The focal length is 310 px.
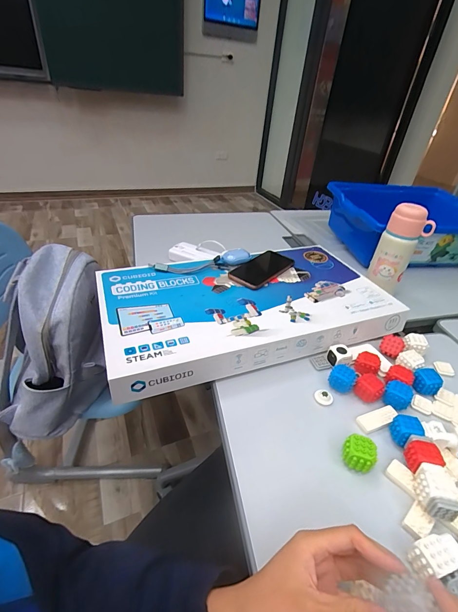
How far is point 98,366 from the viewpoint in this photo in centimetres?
67.2

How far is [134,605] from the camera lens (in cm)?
29.0

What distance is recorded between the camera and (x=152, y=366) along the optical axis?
433mm

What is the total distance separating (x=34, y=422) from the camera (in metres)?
0.642

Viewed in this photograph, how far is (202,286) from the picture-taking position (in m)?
0.621

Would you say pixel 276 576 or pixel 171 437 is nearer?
pixel 276 576

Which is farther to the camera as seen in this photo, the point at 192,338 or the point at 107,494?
the point at 107,494

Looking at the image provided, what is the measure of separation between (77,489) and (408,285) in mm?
1085

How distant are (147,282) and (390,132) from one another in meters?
1.858

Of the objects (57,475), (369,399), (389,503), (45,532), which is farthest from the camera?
(57,475)

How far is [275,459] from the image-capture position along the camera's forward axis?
1.370 feet

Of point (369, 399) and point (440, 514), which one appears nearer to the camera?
point (440, 514)

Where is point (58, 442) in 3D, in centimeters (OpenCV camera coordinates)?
(-56.0, 44.9, 102.0)

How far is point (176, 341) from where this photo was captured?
0.480 metres

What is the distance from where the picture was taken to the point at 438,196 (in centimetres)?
103.9

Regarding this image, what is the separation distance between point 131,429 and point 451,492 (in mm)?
981

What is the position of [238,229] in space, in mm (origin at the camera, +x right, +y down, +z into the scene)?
(33, -282, 1141)

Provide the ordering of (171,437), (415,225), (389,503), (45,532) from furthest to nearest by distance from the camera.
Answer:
(171,437), (415,225), (389,503), (45,532)

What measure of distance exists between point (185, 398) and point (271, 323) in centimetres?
76.5

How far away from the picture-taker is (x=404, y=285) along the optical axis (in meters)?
0.786

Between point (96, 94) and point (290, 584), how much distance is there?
257.8 centimetres

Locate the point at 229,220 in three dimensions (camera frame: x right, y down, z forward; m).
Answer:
(0.003, -0.306, 1.119)

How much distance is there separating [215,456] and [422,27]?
207.3cm
